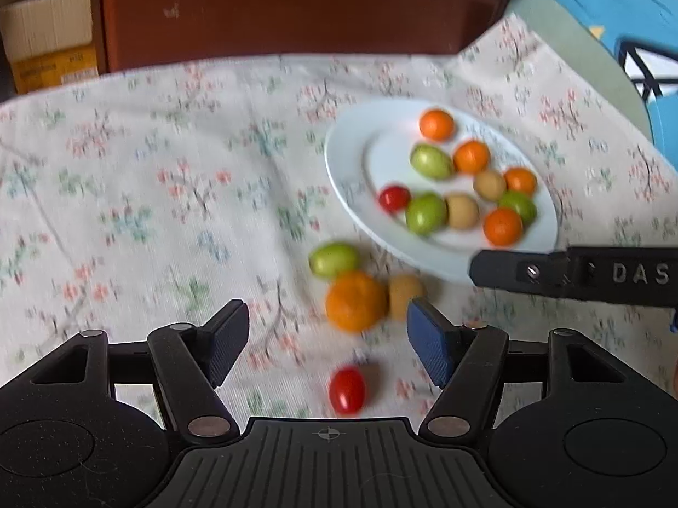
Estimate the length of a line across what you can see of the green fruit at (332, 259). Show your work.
Real span ≈ 3.1 cm
Endpoints: (310, 269), (357, 249)
Span in the image = sqrt((357 - 310)^2 + (269 - 249)^2) = 51 px
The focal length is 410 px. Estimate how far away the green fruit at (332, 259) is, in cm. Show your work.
Distance from the camera = focal length * real span / span in the image = 410 * 3.1 / 51 = 24.9 cm
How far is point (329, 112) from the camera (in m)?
0.367
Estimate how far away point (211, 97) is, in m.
0.348
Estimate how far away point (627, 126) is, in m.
0.322
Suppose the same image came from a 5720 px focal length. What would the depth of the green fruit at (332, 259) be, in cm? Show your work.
Distance from the camera = focal length * real span / span in the image = 5720 * 3.1 / 51 = 347.7 cm
